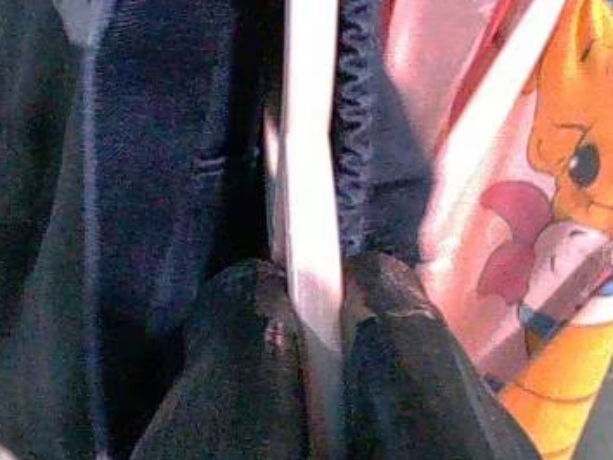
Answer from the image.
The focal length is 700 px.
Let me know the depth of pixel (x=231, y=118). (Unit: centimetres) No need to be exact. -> 10 centimeters.
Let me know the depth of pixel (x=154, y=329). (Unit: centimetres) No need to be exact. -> 11 centimeters.
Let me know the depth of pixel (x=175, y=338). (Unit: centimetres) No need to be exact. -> 11 centimeters.
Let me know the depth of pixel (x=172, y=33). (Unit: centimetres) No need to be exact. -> 9 centimeters.
